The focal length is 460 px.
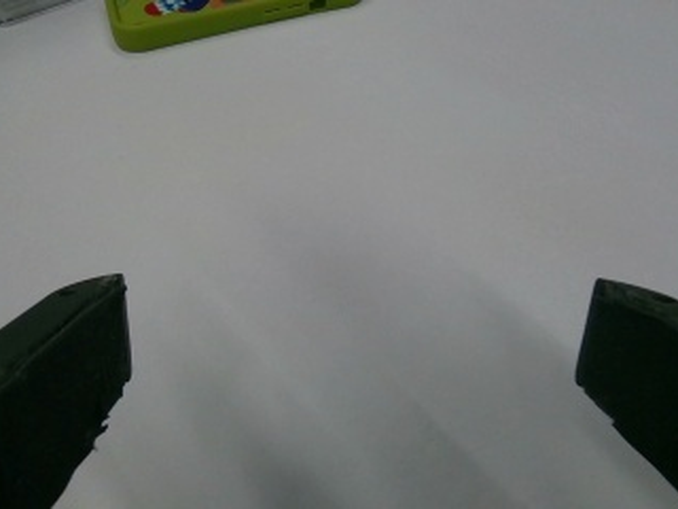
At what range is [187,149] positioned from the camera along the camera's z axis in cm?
20.0

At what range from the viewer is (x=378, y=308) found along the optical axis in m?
0.152

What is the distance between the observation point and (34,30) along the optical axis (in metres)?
0.265

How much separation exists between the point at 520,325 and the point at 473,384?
2.6cm

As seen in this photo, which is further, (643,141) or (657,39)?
(657,39)

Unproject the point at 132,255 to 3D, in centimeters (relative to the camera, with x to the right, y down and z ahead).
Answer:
(-7.6, 0.0, 16.4)

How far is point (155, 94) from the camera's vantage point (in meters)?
0.225

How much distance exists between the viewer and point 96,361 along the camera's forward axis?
2.92 inches

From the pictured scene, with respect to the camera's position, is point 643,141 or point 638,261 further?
point 643,141

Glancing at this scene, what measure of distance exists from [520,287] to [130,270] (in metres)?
0.135

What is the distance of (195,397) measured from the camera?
0.435 ft

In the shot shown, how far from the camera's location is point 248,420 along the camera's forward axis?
0.129 metres

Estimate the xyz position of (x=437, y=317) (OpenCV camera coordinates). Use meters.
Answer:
(0.031, 0.020, 0.150)

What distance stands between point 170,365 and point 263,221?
0.063 meters

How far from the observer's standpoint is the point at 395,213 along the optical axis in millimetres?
177

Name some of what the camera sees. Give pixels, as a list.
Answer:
- tray [18,7]

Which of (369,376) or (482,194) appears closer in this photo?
(369,376)

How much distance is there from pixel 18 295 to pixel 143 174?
6.7cm
